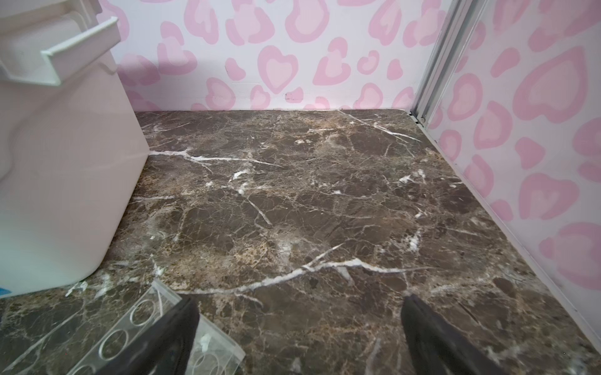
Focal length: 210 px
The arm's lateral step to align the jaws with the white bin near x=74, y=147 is 17.4 centimetres left.
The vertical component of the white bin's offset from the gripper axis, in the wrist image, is 4.0 centimetres up.
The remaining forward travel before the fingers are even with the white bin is 10.1 centimetres.
